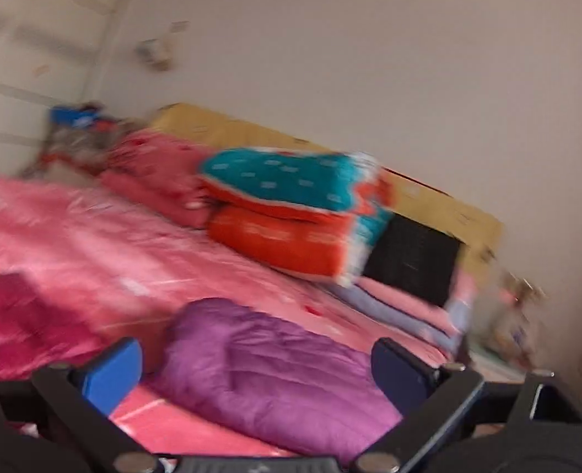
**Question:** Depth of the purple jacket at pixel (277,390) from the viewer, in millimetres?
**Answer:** The depth is 570 millimetres.

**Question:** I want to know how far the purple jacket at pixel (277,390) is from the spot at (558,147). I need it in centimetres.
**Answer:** About 185.5 centimetres, straight-line.

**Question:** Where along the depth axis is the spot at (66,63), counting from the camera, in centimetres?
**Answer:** Estimated at 231.0 centimetres.

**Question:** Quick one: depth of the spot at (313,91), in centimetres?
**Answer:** Maybe 207.3 centimetres.

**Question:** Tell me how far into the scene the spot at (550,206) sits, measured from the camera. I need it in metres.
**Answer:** That's 1.706 metres.

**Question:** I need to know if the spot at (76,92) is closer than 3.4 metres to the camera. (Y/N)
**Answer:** Y

